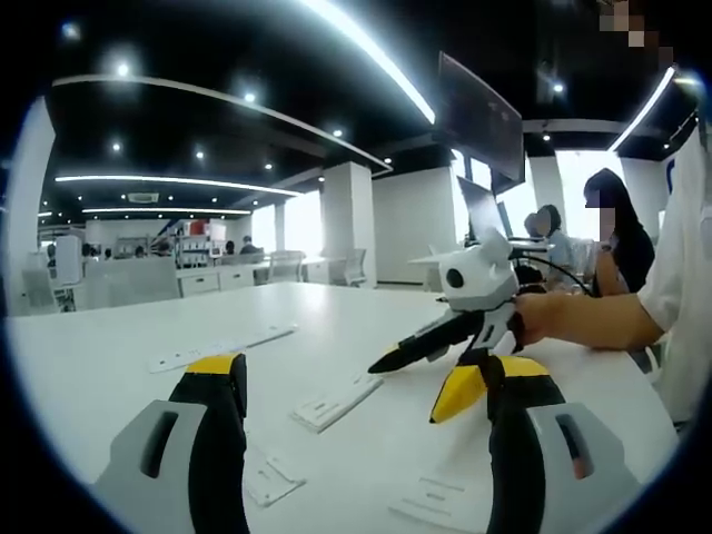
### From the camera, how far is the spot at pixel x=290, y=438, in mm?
149 mm

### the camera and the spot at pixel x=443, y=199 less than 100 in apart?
no

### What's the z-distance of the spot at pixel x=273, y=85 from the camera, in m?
2.052 m

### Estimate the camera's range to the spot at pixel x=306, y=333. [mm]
424 mm

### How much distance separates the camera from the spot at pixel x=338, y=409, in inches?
7.7 in

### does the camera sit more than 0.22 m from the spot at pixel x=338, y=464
no

